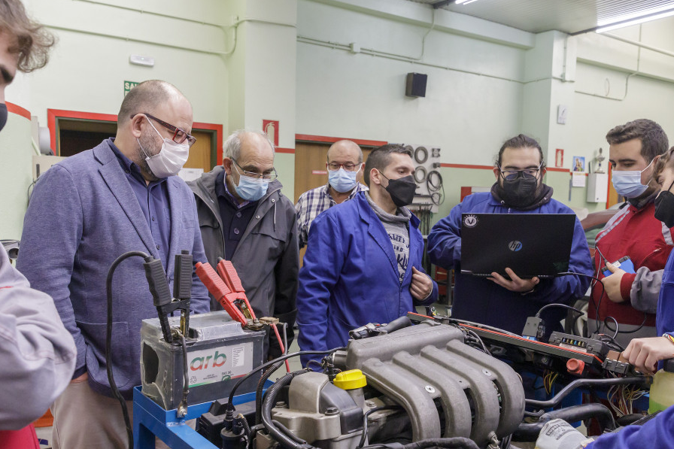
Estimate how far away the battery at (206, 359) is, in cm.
114.8
